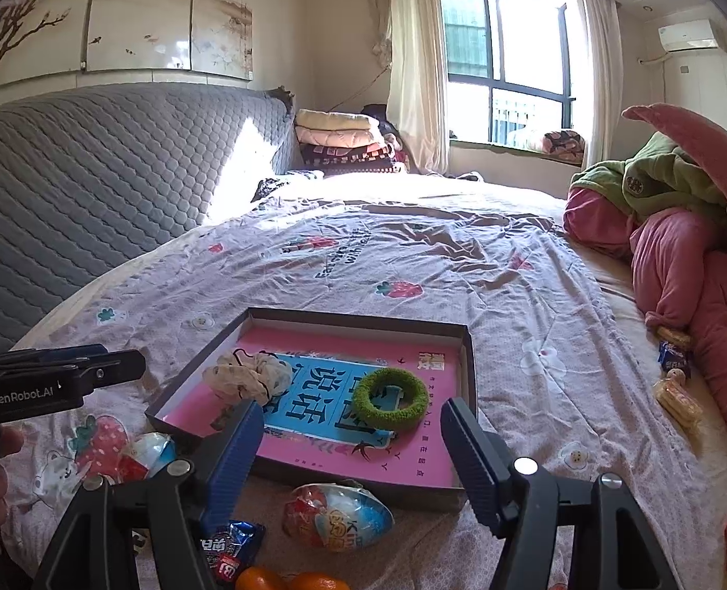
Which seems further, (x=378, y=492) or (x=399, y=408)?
(x=399, y=408)

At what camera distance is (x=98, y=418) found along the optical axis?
0.829 feet

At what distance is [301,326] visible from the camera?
16.89 inches

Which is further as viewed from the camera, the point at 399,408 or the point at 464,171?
the point at 464,171

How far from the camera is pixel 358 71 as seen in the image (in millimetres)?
2308

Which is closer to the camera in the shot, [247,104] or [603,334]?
[603,334]

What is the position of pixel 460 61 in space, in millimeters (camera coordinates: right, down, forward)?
(1047, -2533, 2633)

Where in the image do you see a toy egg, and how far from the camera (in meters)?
(340,522), 0.157 meters

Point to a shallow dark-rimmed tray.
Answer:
[468,372]

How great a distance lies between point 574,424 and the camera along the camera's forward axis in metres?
0.257

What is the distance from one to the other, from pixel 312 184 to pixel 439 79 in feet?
5.686

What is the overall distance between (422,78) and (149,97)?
2.148 metres

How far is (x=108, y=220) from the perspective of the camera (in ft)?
2.127

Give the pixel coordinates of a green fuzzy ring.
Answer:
(390,398)

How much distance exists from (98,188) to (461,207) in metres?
1.110

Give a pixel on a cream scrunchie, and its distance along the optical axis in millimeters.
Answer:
[246,377], 267 millimeters

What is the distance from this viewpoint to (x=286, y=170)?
5.444 ft

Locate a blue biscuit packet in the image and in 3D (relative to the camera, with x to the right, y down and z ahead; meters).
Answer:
(231, 548), at (-0.091, 0.172, 0.153)

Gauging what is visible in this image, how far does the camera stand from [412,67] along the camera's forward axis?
83.33 inches

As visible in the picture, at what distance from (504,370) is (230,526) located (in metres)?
0.324

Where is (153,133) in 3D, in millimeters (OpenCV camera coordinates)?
(-673, -545, 774)

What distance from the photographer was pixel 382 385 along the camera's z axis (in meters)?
0.318
